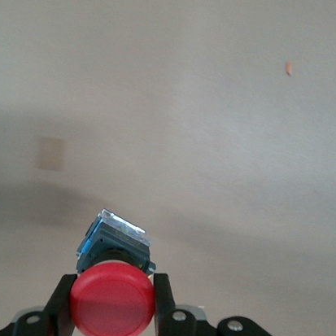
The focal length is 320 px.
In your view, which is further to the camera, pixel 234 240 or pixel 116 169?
pixel 234 240

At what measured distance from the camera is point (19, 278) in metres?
0.290

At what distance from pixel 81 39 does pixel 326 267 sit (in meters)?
0.326

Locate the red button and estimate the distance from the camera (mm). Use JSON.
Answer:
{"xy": [113, 306], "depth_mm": 135}

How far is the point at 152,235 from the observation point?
305 millimetres

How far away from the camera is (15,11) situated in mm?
259

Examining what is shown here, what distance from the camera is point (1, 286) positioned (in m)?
0.288

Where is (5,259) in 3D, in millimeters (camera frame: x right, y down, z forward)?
(-156, 88, 286)

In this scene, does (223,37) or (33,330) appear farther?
(223,37)

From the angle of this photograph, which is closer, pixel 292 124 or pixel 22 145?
pixel 22 145

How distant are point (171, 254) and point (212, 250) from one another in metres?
0.041

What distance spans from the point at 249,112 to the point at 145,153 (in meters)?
0.104

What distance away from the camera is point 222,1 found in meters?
0.285

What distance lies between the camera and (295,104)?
308mm

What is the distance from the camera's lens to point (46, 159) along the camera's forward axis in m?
0.280

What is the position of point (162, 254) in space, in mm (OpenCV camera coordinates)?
(-6, 85, 309)

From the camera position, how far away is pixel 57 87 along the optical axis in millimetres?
273

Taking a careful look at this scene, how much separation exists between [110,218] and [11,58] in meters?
0.175
